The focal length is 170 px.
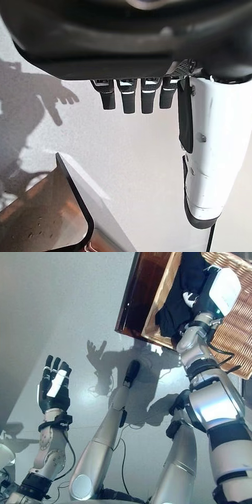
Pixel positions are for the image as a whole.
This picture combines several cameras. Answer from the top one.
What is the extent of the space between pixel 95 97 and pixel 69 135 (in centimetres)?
16.1

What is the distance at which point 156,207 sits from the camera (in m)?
0.889

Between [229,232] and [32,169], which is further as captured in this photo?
[229,232]

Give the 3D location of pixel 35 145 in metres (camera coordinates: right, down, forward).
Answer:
(-0.268, 0.058, 0.528)

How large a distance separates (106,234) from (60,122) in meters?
0.382

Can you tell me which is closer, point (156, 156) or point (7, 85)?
point (7, 85)

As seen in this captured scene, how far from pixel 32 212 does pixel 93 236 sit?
38.4 cm

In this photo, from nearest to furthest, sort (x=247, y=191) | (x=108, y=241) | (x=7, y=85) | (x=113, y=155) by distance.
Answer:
(x=108, y=241), (x=7, y=85), (x=113, y=155), (x=247, y=191)

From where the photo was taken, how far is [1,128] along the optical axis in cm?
47.6

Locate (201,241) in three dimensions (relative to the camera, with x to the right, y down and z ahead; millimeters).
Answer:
(559, 853, 1237)

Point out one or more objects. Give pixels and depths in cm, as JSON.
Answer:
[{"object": "brown box", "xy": [43, 220], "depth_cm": 56.4}]

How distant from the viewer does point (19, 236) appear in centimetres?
52.8

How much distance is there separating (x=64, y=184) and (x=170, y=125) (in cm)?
55.5

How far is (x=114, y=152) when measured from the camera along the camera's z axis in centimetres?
69.7

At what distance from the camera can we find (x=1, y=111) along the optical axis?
47.4 centimetres

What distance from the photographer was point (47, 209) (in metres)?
0.567

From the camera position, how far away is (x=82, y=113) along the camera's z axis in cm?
60.1

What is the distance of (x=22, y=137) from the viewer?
1.665 ft
